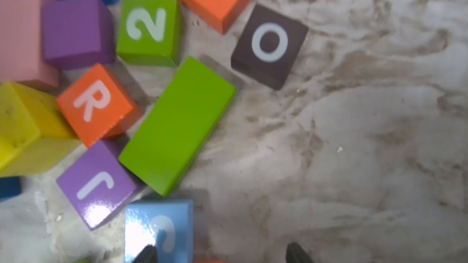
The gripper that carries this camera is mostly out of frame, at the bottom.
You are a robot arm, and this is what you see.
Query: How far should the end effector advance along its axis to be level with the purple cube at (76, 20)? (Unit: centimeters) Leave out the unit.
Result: 6.1
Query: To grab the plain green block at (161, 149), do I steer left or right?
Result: left
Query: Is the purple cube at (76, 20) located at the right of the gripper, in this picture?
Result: No.
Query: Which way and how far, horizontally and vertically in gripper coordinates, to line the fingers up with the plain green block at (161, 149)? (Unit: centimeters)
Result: left by 3.0, up by 3.5
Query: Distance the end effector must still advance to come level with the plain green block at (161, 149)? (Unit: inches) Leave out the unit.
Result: 1.0
